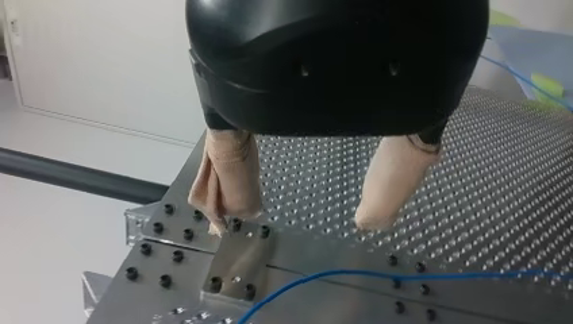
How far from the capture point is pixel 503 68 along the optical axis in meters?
1.273

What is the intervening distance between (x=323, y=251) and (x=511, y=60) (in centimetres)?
103.6

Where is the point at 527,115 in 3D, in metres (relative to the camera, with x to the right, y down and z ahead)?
(0.524, -0.132, 0.914)

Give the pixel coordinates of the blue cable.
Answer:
[377, 276]

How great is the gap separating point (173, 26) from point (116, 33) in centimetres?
21.7

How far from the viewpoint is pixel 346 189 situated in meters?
0.530

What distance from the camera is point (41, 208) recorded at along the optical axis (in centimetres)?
131.3

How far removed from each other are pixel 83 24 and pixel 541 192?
151.3 cm

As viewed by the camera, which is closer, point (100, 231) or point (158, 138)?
point (100, 231)

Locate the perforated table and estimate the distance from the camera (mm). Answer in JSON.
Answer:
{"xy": [499, 203], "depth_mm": 580}

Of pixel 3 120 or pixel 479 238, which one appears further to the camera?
pixel 3 120

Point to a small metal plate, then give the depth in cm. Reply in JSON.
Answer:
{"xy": [237, 262], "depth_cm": 38.5}

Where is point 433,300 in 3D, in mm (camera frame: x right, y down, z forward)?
(139, 123, 404)

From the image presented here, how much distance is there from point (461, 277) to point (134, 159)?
4.596 feet

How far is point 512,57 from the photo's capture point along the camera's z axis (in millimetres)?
1189

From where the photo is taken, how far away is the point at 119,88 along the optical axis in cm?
159.6

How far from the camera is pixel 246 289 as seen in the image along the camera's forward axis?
1.168 ft

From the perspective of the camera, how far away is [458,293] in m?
0.418

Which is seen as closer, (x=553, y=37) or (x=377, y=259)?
(x=377, y=259)

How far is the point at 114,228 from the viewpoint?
1304mm
